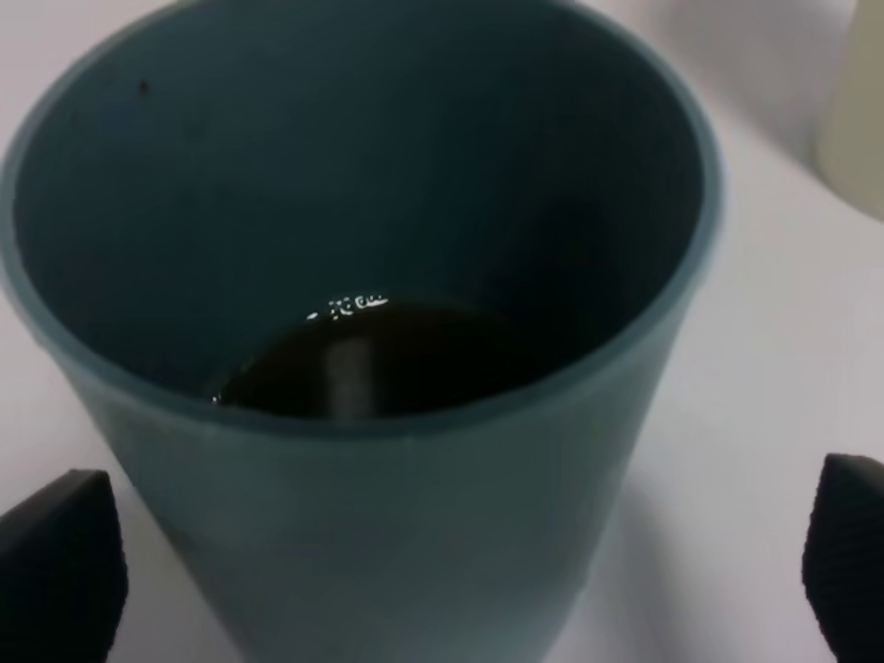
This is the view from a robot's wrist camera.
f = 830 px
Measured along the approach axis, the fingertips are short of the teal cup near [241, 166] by 0.032 m.
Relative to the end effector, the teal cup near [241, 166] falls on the left.
